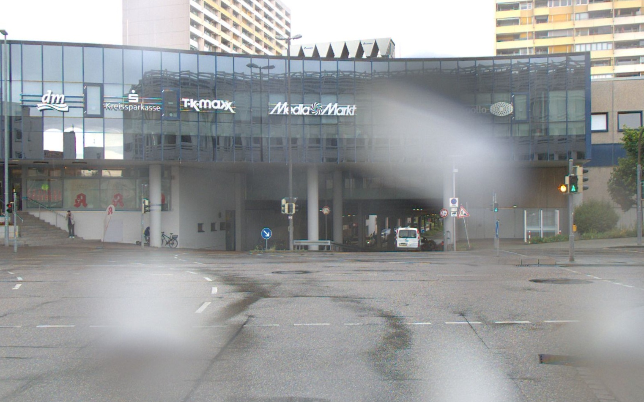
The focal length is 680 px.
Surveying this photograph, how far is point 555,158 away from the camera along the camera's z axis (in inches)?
1853

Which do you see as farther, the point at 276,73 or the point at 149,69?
the point at 276,73

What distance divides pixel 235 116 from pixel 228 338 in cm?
3838

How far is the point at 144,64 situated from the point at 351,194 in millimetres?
21616

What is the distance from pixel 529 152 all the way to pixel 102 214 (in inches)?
1174

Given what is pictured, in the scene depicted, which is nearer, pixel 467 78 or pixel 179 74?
pixel 179 74

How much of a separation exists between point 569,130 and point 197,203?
1077 inches

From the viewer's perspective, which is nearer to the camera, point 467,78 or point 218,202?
point 467,78

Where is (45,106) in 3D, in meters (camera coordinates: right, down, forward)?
(-16.95, -5.54, 41.47)

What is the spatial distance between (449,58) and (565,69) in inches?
307

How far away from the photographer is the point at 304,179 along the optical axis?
59415 mm

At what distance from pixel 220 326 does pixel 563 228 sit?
48.9m

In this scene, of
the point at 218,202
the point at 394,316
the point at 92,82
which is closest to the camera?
the point at 394,316

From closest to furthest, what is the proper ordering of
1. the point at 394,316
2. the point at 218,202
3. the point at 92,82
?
the point at 394,316, the point at 92,82, the point at 218,202

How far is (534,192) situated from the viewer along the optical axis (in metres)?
54.4

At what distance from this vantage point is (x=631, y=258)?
23009mm

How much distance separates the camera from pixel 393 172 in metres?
57.3

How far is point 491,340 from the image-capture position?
8269 mm

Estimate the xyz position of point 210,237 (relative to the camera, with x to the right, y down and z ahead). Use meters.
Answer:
(-8.93, 2.77, 54.36)

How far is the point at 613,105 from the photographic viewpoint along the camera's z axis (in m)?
52.9

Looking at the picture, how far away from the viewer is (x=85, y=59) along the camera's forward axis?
42.4 meters

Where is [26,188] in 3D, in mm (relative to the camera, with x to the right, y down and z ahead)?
(-20344, -832, 46406)

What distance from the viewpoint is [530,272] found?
1806cm
